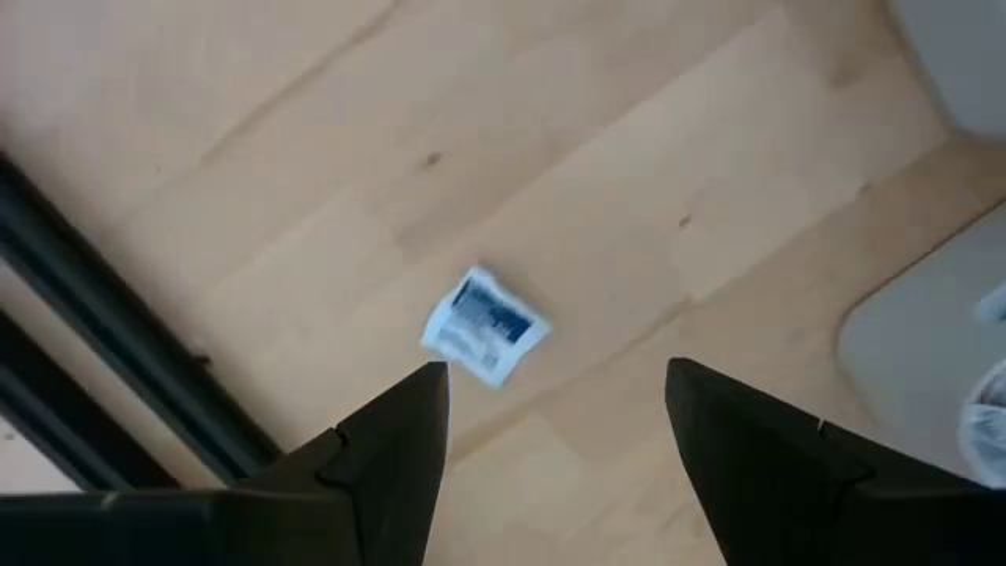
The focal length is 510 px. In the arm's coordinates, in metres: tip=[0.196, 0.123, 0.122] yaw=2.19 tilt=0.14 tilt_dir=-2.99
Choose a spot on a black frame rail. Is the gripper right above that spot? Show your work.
Black frame rail: pixel (47, 250)
Where the gripper would land: (512, 266)
Error right in the picture ≈ -0.198 m
Error up in the picture ≈ 0.012 m
Picture right, in the arm's axes = (cos(yaw), sin(yaw)) = (cos(2.19), sin(2.19)) = (-0.580, 0.814)
Picture up, in the arm's axes = (-sin(yaw), cos(yaw)) = (-0.814, -0.580)
Move = error right × picture right + error up × picture up = -0.198 × (-0.580, 0.814) + 0.012 × (-0.814, -0.580) = (0.105, -0.168) m
New position = tip + move = (0.196, 0.123) + (0.105, -0.168) = (0.301, -0.045) m
Length of the move = √(0.105² + (-0.168)²) = 0.198 m
Lined up (within 0.02 m)? 0.198 ≥ 0.02, so no
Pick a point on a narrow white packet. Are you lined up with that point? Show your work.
Narrow white packet: pixel (488, 329)
Where the gripper would land: (512, 266)
Error right in the picture ≈ -0.011 m
Error up in the picture ≈ -0.030 m
Picture right, in the arm's axes = (cos(yaw), sin(yaw)) = (cos(2.19), sin(2.19)) = (-0.580, 0.814)
Picture up, in the arm's axes = (-sin(yaw), cos(yaw)) = (-0.814, -0.580)
Move = error right × picture right + error up × picture up = -0.011 × (-0.580, 0.814) + (-0.030) × (-0.814, -0.580) = (0.031, 0.008) m
New position = tip + move = (0.196, 0.123) + (0.031, 0.008) = (0.227, 0.131) m
Length of the move = √(0.031² + 0.008²) = 0.032 m
Lined up (within 0.02 m)? 0.032 ≥ 0.02, so no
